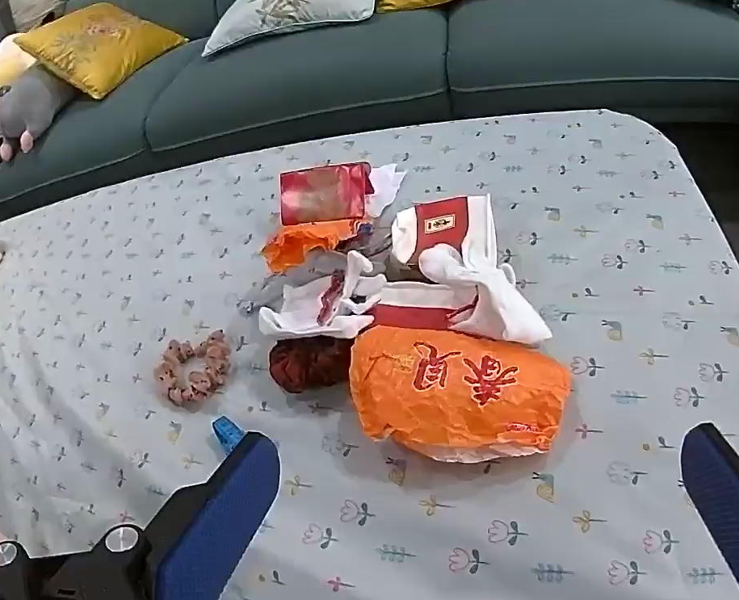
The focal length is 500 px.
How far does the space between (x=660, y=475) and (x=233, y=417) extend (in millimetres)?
316

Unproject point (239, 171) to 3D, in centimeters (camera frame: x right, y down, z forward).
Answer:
(-17.3, -16.2, 61.6)

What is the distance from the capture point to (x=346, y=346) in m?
0.37

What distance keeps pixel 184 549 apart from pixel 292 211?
42.8cm

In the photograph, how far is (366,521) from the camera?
30.4 cm

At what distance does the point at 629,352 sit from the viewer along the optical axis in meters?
0.33

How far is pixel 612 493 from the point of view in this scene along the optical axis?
0.27 m

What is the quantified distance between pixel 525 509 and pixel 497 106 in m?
0.82

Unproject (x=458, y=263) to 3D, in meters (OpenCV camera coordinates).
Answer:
(0.064, -0.026, 0.356)

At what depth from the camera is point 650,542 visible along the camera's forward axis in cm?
24.1

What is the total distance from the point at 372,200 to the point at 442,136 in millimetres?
133

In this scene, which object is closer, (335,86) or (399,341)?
(399,341)

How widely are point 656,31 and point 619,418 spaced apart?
2.813 feet

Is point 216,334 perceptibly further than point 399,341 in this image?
Yes

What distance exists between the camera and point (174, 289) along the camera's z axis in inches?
19.67

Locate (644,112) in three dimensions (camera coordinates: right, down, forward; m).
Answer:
(0.560, -0.398, 0.870)

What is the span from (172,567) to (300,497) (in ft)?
0.88

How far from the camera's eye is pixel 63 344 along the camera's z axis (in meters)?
0.50

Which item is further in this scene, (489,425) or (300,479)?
(300,479)

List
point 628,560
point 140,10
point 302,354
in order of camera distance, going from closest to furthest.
point 628,560, point 302,354, point 140,10

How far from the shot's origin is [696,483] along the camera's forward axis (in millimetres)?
93

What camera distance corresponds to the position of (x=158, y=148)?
1056 mm

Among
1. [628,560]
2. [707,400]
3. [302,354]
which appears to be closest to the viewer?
[628,560]
